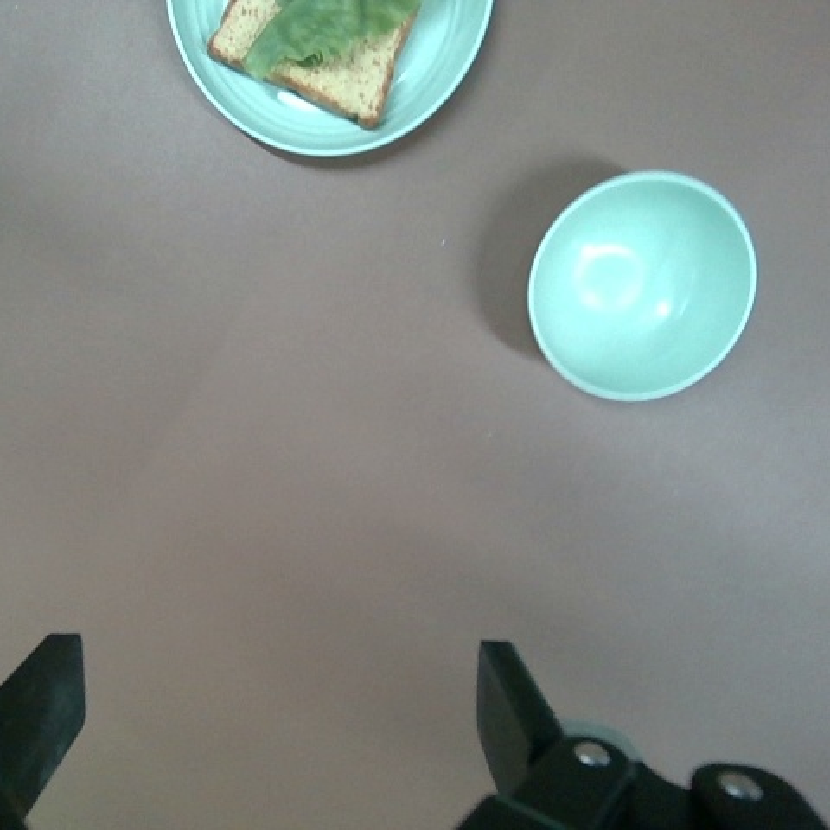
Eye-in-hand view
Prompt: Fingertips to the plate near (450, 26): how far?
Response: 16 in

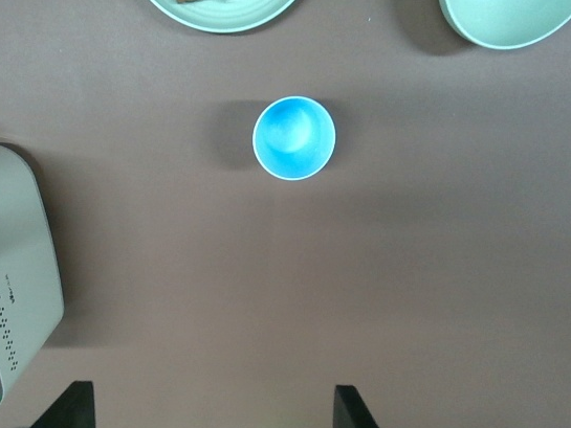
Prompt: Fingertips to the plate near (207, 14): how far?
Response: 15 in

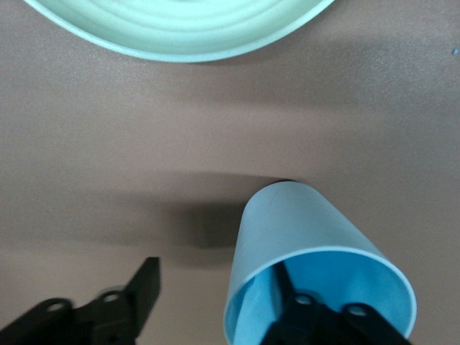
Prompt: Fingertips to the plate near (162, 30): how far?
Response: 5 in

